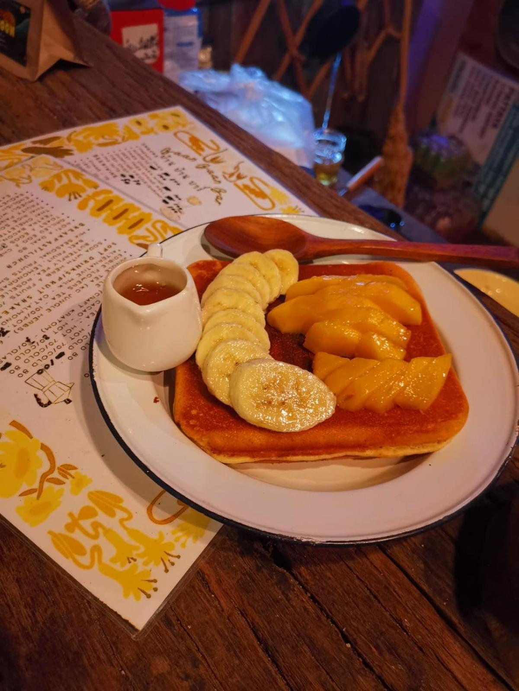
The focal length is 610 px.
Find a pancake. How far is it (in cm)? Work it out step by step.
Pixel: (343, 422)
Edges: (175, 401), (463, 393)
Apparent size = √((463 - 175)² + (401 - 393)²) = 288 px
Real size ≈ 14.1 cm
Distance from the camera = focal length · real size / apparent size = 610 · 14.1 / 288 = 29.9 cm
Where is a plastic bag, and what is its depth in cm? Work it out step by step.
Pixel: (259, 108)
Edges: (183, 72), (313, 141)
Apparent size = √((313 - 183)² + (141 - 72)²) = 147 px
Real size ≈ 19.4 cm
Distance from the camera = focal length · real size / apparent size = 610 · 19.4 / 147 = 80.5 cm
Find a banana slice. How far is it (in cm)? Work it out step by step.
Pixel: (280, 396)
Edges: (231, 383), (334, 410)
Apparent size = √((334 - 231)² + (410 - 383)²) = 106 px
Real size ≈ 5.0 cm
Distance from the camera = focal length · real size / apparent size = 610 · 5.0 / 106 = 28.8 cm
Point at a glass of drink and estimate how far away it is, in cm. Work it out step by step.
Pixel: (328, 155)
Edges: (327, 186), (330, 129)
Apparent size = √((330 - 327)² + (186 - 129)²) = 57 px
Real size ≈ 7.7 cm
Distance from the camera = focal length · real size / apparent size = 610 · 7.7 / 57 = 82.4 cm
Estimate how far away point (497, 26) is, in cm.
80.4
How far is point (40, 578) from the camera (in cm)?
25.7
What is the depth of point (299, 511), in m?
0.26
